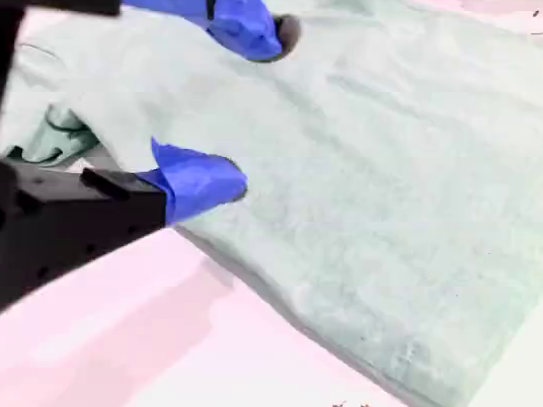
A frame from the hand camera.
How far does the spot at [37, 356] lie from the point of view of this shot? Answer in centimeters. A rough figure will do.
13 centimeters
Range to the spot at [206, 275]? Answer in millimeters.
150 millimeters
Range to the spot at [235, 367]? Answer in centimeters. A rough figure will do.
13 centimeters
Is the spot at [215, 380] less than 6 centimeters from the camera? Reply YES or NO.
NO
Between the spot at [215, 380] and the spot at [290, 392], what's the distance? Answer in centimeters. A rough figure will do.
2 centimeters
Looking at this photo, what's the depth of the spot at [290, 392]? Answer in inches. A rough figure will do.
5 inches
